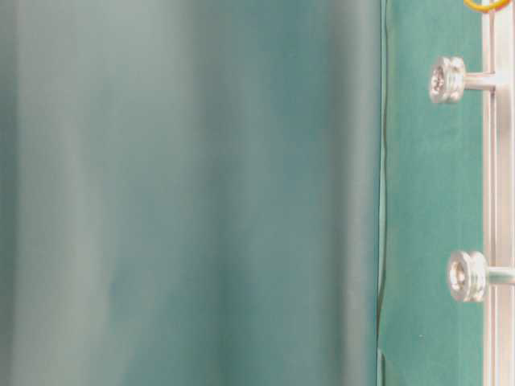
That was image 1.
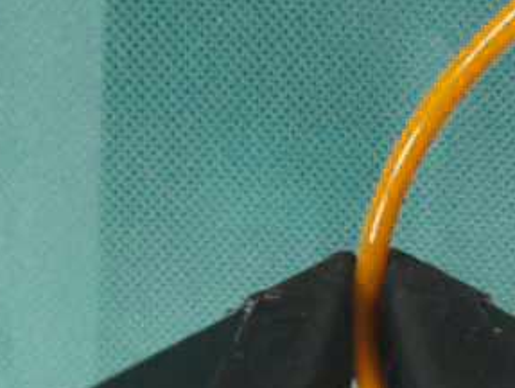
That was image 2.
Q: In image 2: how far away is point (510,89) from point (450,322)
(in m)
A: 0.092 meters
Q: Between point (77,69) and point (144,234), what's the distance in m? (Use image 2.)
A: 0.029 meters
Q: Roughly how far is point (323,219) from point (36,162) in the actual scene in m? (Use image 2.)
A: 0.048 meters
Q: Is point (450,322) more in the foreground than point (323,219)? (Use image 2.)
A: yes
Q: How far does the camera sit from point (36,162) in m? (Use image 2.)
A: 0.197 meters
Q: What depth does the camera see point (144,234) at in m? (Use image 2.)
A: 0.198 meters
